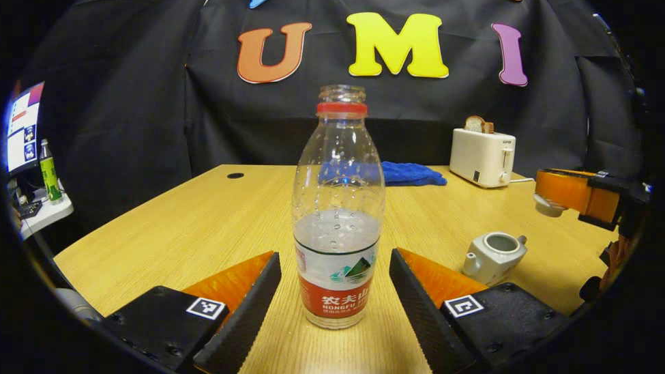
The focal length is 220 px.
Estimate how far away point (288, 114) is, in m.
0.69
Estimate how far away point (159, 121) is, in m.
0.59
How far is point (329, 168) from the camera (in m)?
0.11
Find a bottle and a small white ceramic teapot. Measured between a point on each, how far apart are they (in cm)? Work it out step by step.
Bottle: at (337, 198), depth ≈ 10.9 cm
Small white ceramic teapot: at (495, 252), depth ≈ 15.3 cm
Offset in the image plane ≈ 16.9 cm
Depth offset = 15.3 − 10.9 = 4.4 cm
Straight-line distance = √(offset in the image plane² + depth offset²) = √(16.9² + 4.4²) = 17.5 cm
